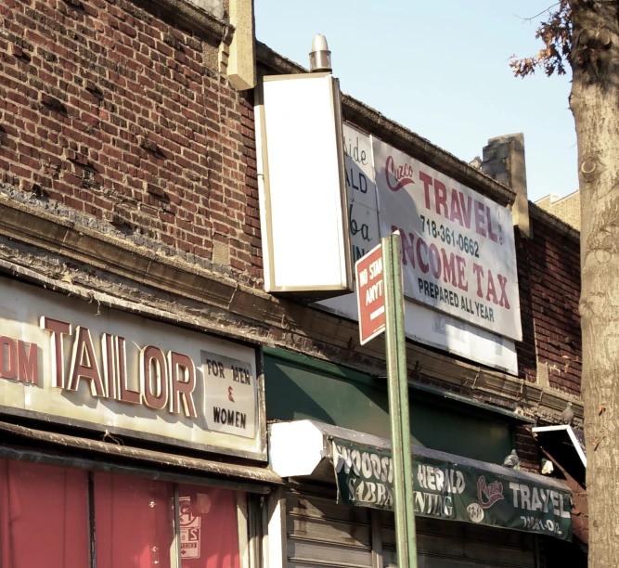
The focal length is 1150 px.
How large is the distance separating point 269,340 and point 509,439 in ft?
15.6

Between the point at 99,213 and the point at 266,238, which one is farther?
the point at 266,238

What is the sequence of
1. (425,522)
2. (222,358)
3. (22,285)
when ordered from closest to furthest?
(22,285) → (222,358) → (425,522)

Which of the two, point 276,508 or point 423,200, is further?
point 423,200

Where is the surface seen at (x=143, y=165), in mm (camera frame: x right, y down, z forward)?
(-1373, -978, 9523)

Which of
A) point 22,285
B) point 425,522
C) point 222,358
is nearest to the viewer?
point 22,285

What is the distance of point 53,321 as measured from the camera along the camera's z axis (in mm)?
7918

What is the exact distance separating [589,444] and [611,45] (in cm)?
316

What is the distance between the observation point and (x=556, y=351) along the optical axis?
15570 mm

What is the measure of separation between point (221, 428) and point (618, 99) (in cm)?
410

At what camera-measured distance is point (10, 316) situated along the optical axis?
760 centimetres

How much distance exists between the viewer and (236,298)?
33.2 ft

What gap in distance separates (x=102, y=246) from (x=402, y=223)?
4.66 metres

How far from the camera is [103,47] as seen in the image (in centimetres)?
941

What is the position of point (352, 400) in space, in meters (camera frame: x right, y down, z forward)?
(0.42, 1.14, 11.32)

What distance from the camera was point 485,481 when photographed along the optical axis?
39.3 ft

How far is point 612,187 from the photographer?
8.85 meters

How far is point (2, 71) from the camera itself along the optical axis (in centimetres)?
834

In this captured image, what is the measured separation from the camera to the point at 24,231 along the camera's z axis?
808cm

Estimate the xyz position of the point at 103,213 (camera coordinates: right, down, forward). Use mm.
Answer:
(-1596, -543, 8930)

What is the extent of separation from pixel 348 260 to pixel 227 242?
3.74ft

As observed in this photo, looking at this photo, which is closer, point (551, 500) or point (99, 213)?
point (99, 213)

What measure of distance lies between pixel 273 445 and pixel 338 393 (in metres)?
1.49
